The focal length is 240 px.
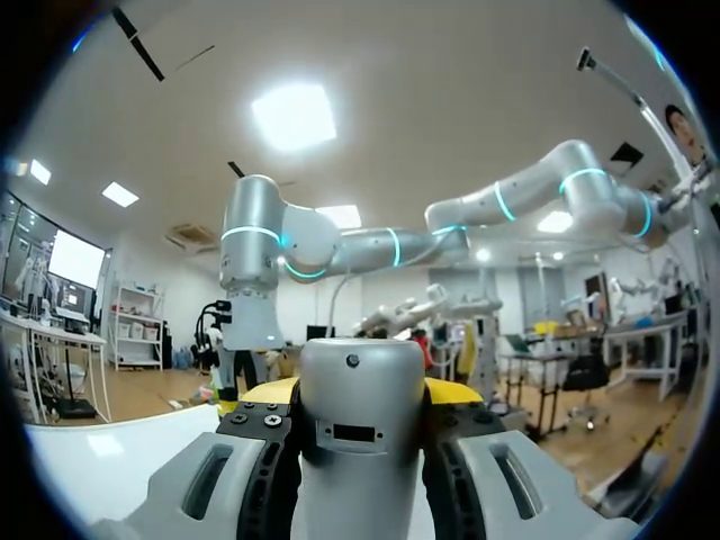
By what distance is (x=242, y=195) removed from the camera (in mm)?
327

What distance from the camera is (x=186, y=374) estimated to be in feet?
10.637

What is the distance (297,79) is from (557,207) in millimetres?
3715

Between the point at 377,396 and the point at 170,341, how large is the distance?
539.8cm

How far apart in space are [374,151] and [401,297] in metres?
3.197

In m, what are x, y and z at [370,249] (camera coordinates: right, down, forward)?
(0.011, -0.061, 0.498)

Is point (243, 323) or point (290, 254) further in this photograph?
point (290, 254)

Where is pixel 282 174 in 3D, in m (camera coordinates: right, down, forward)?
(-0.909, -1.137, 2.341)

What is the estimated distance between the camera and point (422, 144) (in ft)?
6.458

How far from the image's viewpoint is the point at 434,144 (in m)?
1.951

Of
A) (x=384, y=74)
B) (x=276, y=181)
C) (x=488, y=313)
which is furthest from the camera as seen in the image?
(x=276, y=181)

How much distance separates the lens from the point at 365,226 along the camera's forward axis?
3637mm

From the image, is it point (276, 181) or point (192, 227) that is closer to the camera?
point (276, 181)

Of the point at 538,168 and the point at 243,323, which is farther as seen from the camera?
the point at 538,168

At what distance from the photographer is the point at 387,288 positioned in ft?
15.840

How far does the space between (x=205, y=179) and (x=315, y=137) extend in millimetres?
1495

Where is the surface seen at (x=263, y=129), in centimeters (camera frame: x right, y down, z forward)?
(-90.7, -132.3, 168.6)

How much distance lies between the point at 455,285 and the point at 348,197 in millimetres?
3005

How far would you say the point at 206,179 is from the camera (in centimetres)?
217.5

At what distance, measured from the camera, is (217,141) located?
5.505 feet

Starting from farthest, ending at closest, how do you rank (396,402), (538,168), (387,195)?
1. (387,195)
2. (538,168)
3. (396,402)

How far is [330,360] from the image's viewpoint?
0.245 ft

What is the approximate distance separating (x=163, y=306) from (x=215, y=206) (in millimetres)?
2642
